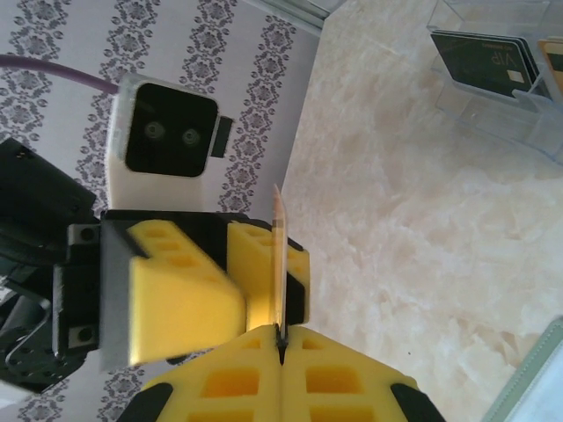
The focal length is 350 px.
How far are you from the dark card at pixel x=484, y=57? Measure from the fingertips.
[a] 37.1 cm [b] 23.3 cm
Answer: b
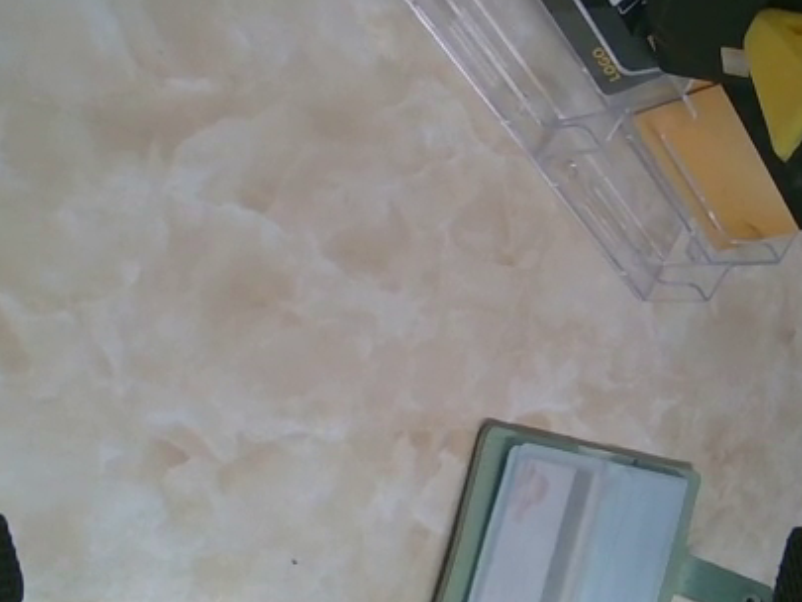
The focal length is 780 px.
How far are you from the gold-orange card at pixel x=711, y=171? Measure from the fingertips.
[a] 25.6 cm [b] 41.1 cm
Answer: a
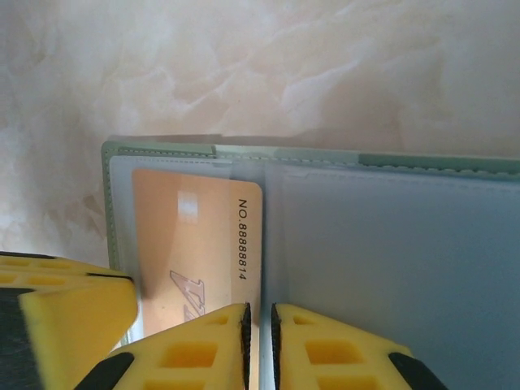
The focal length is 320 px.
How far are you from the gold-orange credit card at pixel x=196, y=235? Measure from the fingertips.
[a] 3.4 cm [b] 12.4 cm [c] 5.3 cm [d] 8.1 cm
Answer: a
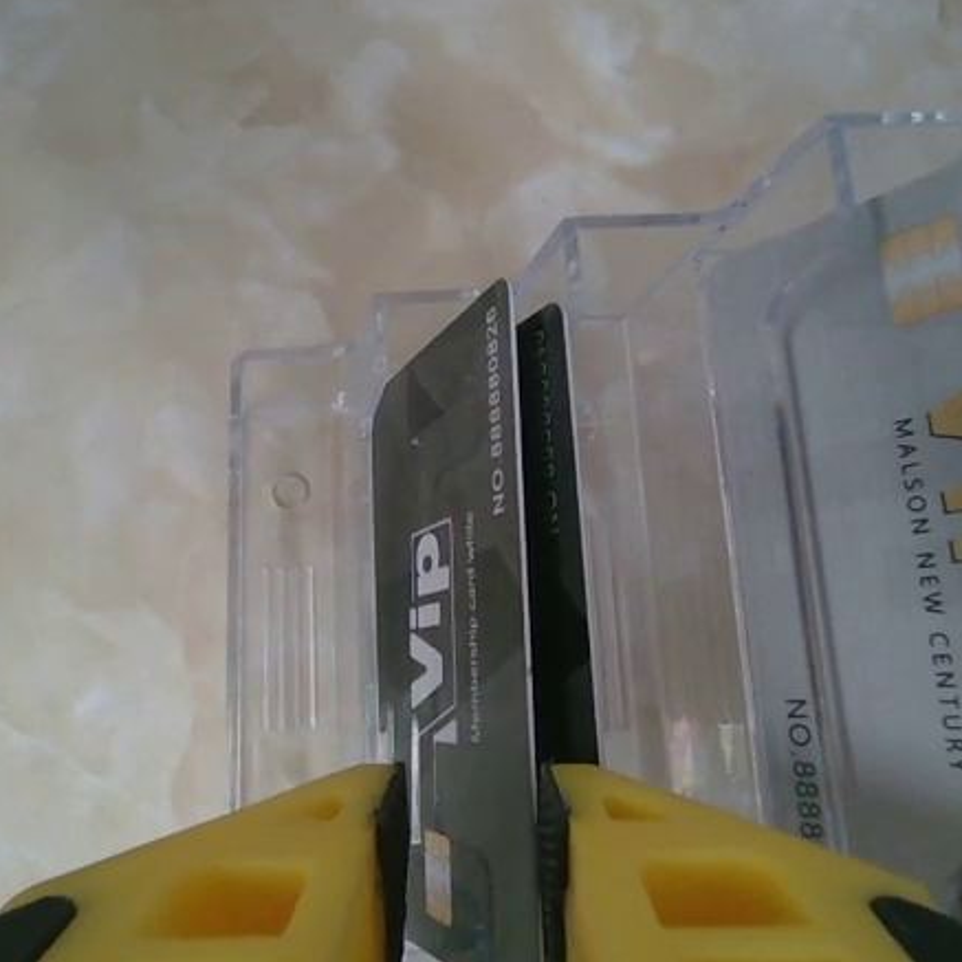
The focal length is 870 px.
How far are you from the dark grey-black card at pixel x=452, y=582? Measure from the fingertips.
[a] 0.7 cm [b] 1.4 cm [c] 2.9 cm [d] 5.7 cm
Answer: c
